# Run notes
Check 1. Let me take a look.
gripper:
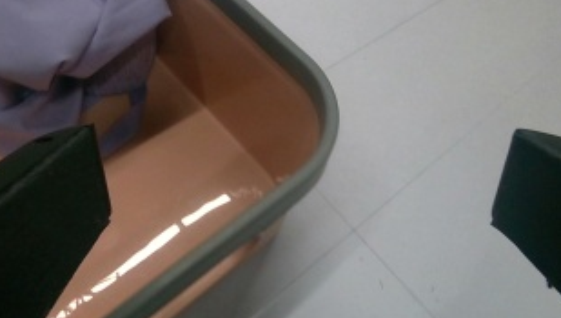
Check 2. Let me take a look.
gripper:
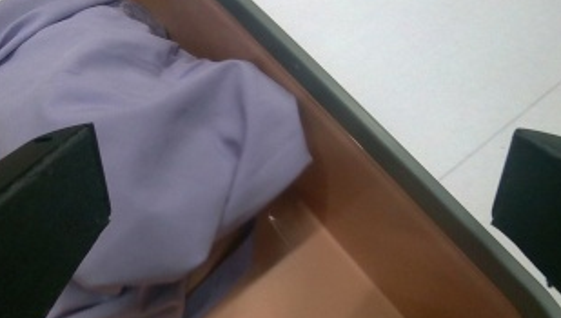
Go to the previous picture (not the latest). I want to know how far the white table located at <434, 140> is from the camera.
approximately 24.7 cm
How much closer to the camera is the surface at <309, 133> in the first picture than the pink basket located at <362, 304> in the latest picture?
2.5 cm
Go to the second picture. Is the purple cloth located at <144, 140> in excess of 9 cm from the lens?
yes
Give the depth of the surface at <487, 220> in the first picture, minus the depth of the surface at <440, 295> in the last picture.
7.9 cm
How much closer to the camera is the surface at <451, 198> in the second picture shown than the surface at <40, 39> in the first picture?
3.7 cm
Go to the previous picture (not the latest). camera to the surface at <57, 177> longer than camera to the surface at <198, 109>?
no
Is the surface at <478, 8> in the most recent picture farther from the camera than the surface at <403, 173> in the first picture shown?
yes
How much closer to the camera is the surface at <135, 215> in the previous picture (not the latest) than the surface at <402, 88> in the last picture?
4.2 cm
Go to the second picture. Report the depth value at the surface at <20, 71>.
approximately 14.3 cm
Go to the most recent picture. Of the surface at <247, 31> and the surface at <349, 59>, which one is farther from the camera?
the surface at <349, 59>
